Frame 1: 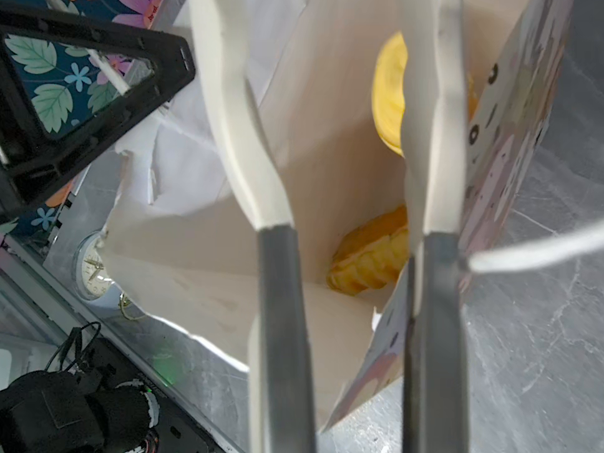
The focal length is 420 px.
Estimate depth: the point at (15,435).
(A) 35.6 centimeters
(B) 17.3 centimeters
(A) 35.6 centimeters
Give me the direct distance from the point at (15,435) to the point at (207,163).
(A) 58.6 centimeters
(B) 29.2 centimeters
(B) 29.2 centimeters
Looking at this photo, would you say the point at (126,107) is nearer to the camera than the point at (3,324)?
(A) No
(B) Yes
(B) Yes
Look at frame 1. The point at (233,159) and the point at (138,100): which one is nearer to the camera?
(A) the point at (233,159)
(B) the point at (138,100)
(A) the point at (233,159)
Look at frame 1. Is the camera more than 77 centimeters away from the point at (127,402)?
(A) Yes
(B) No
(B) No
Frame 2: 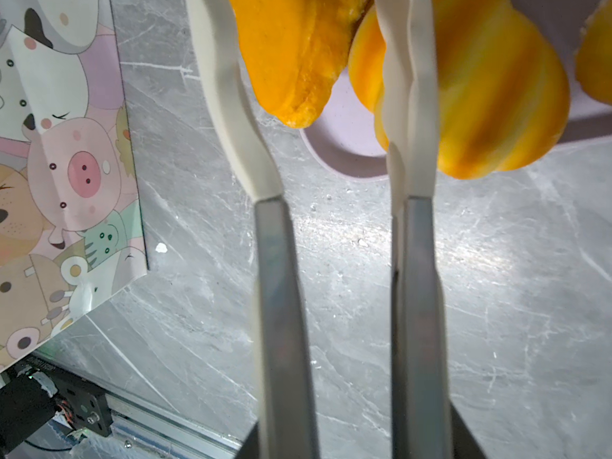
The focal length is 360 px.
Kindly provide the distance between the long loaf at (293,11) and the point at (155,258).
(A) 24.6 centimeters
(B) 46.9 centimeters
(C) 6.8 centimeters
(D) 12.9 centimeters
(A) 24.6 centimeters
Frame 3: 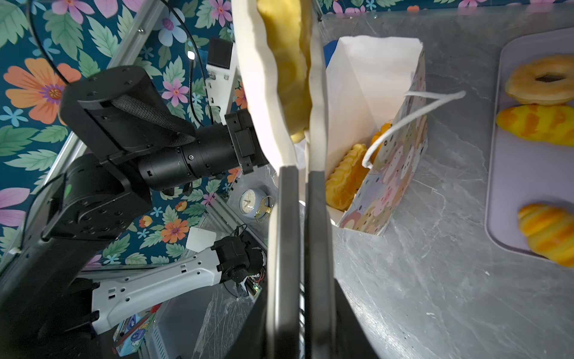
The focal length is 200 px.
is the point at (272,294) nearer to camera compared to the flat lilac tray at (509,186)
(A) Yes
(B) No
(A) Yes
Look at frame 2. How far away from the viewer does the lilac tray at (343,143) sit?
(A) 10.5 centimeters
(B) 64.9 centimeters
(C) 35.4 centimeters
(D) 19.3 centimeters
(D) 19.3 centimeters
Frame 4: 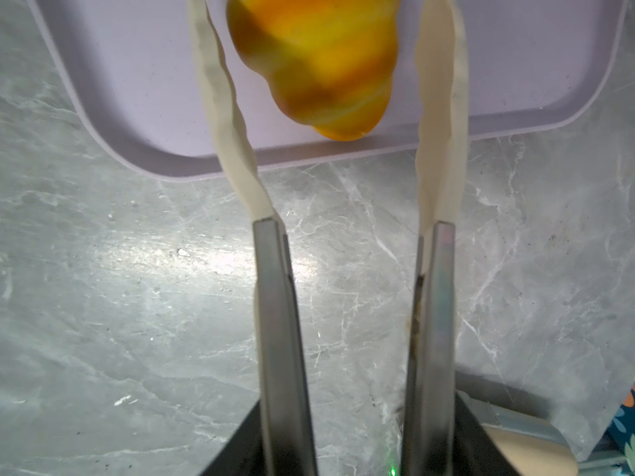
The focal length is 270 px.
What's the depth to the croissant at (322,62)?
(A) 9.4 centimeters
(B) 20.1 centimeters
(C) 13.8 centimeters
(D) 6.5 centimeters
(A) 9.4 centimeters
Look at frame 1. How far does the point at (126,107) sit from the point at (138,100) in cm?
0.5 centimeters.
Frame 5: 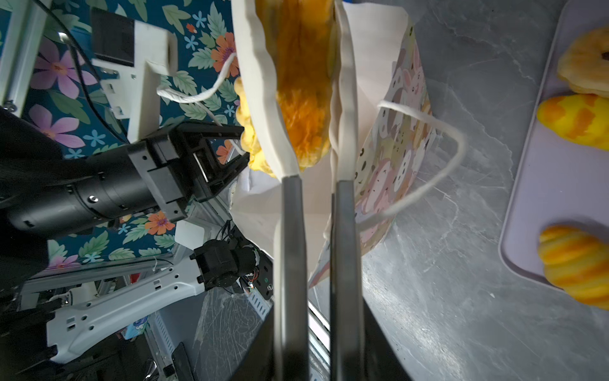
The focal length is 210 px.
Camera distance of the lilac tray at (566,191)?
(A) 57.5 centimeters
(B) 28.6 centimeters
(B) 28.6 centimeters
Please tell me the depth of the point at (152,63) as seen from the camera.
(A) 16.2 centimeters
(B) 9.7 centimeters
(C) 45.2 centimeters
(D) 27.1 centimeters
(A) 16.2 centimeters
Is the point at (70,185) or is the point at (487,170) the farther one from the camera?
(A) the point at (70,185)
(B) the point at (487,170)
(B) the point at (487,170)
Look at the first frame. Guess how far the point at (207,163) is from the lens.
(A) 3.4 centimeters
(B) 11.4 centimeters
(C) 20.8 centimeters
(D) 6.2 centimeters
(C) 20.8 centimeters
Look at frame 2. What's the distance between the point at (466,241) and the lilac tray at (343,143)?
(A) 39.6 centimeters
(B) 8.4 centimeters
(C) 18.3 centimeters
(B) 8.4 centimeters
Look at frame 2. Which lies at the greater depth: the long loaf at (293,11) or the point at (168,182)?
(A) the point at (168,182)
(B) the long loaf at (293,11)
(A) the point at (168,182)
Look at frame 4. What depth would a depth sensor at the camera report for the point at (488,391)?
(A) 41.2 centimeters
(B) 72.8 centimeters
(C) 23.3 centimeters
(C) 23.3 centimeters
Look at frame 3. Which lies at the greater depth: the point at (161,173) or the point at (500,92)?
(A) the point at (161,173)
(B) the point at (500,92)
(B) the point at (500,92)
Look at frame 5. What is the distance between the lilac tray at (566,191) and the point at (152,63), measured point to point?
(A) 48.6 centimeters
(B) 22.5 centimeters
(A) 48.6 centimeters
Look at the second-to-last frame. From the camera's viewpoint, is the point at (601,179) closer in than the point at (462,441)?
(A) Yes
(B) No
(B) No
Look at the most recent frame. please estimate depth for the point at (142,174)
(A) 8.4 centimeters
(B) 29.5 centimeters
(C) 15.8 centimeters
(C) 15.8 centimeters
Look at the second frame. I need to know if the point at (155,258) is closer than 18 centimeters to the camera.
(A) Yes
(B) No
(B) No
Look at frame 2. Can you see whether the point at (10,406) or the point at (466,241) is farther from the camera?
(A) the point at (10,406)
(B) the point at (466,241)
(A) the point at (10,406)
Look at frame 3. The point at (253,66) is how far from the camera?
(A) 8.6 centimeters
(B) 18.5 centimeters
(A) 8.6 centimeters
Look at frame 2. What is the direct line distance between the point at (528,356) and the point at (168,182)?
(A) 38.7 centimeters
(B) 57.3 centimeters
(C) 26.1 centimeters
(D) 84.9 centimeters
(C) 26.1 centimeters
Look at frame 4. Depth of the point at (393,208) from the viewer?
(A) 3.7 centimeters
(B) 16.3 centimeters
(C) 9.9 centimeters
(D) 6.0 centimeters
(B) 16.3 centimeters
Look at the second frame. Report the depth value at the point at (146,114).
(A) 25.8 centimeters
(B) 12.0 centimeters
(A) 25.8 centimeters
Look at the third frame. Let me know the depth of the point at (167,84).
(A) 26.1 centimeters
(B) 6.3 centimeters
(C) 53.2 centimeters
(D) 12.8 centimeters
(C) 53.2 centimeters
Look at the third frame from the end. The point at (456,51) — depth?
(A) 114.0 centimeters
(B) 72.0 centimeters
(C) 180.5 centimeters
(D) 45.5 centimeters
(D) 45.5 centimeters
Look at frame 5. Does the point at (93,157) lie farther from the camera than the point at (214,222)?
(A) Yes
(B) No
(B) No
